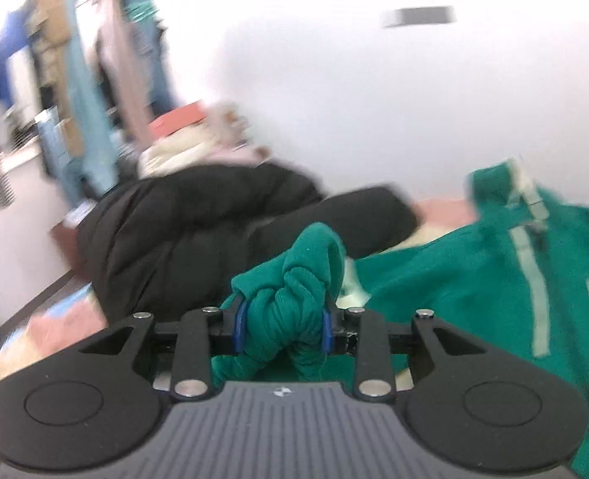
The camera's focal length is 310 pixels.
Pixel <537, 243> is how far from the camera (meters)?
Its depth is about 0.424 m.
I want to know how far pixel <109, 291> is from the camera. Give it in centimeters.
It's about 41.0 cm away.
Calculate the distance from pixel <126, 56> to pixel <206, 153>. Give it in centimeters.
My estimate is 65.2 cm.
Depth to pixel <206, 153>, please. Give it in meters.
I'd say 1.499 m.
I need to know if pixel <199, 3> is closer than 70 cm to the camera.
no
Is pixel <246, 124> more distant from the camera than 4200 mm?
no
